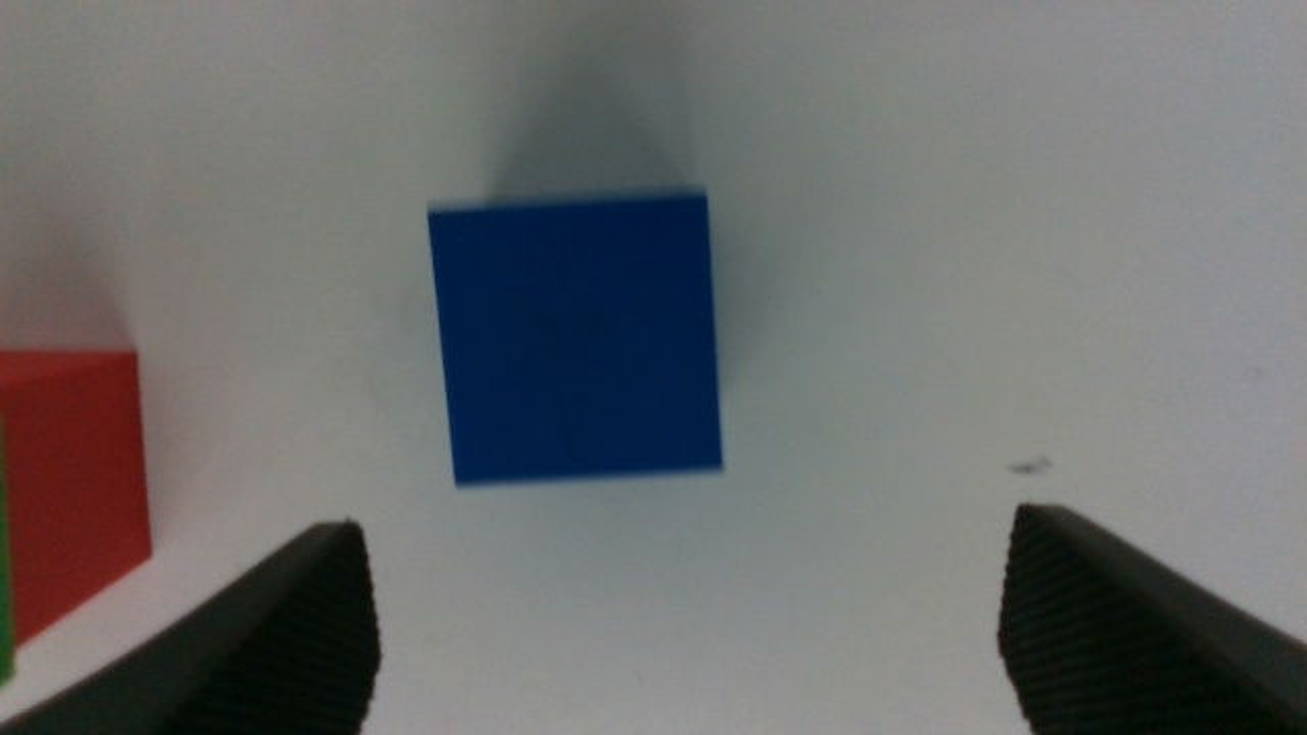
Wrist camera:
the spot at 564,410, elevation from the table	0.05 metres.
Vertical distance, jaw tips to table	0.10 metres.
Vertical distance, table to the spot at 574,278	0.05 metres.
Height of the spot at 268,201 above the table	0.00 metres.
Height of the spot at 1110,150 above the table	0.00 metres.
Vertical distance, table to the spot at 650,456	0.04 metres.
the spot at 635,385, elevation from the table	0.04 metres.
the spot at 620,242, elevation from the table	0.05 metres.
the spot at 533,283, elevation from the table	0.05 metres.
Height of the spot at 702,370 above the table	0.04 metres.
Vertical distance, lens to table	0.21 metres.
